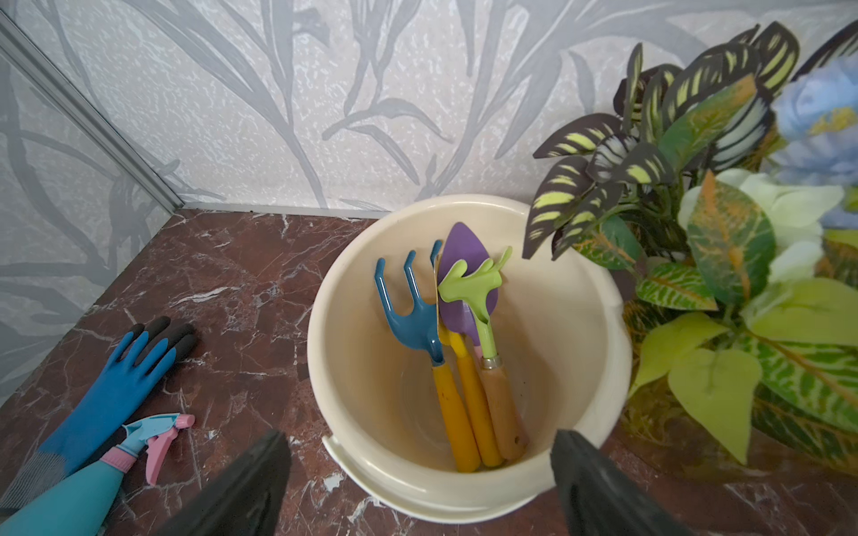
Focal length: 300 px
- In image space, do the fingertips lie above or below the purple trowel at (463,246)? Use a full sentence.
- The fingertips appear below the purple trowel at (463,246) in the camera image.
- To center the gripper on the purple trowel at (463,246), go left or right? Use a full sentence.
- The side of the gripper that the purple trowel at (463,246) is on is the right.
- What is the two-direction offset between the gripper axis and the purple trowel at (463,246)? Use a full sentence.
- To center the purple trowel at (463,246) on the tool axis, the gripper moves 1.6 inches right and 0.8 inches down.
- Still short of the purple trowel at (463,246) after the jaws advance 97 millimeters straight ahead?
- Yes
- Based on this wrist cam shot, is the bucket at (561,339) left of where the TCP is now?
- No
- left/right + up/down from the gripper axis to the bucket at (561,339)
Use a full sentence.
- To line the gripper up with the bucket at (561,339) in its own frame, it should move 4.7 inches right and 3.0 inches down.
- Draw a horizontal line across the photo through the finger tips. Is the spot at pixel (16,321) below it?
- No.
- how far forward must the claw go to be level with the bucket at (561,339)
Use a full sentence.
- The forward offset of the bucket at (561,339) from the gripper's fingertips along the tool axis is 5.6 inches.
